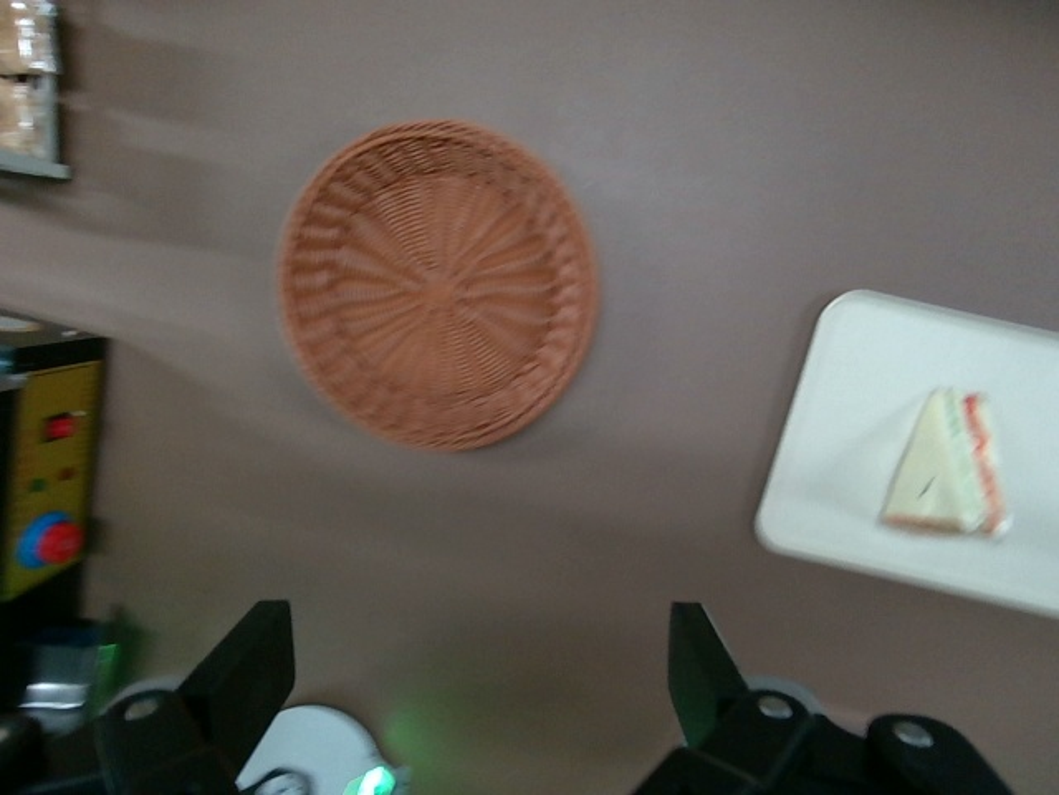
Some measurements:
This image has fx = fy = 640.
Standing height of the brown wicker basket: 5.4 cm
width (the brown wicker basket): 28.9 cm
